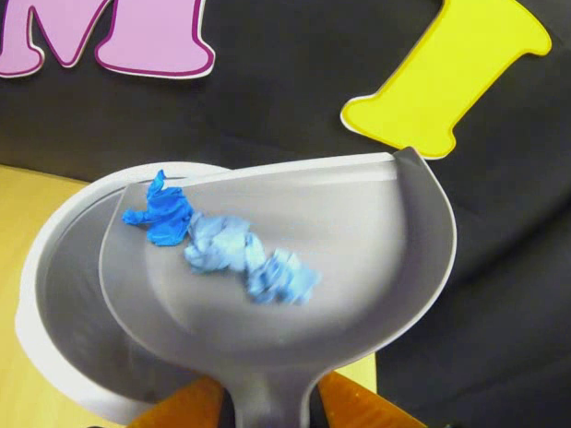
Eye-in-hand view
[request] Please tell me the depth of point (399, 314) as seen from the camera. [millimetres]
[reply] 133 mm
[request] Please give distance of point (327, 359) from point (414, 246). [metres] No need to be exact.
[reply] 0.09 m
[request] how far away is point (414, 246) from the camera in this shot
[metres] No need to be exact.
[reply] 0.16 m
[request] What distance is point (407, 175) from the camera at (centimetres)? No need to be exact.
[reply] 18 cm
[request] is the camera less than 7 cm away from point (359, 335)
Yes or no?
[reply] no
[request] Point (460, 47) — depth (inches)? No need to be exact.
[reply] 9 in
